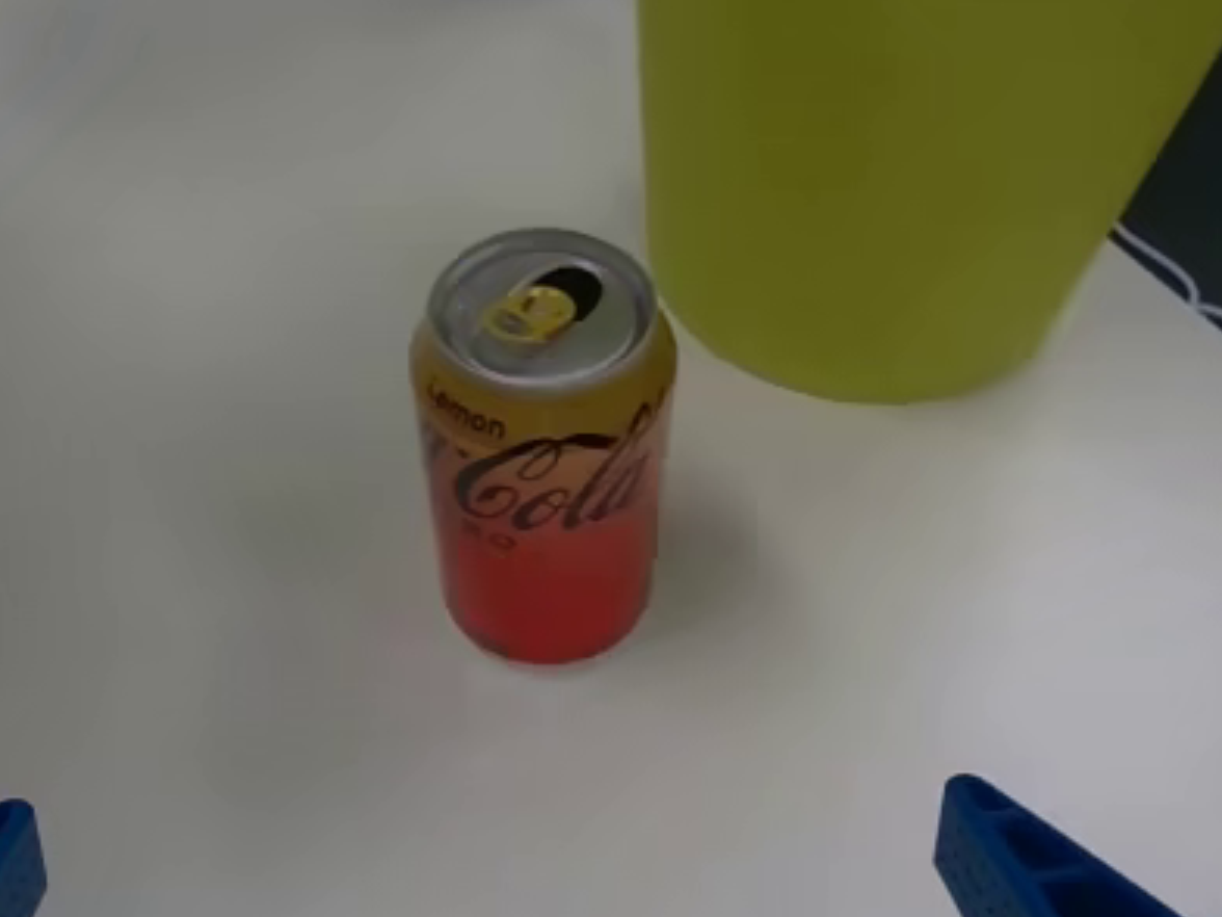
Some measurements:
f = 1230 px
> Could a parallel gripper set to 0.1 metres close around the can seen at (543, 444)? (Y/N)
Y
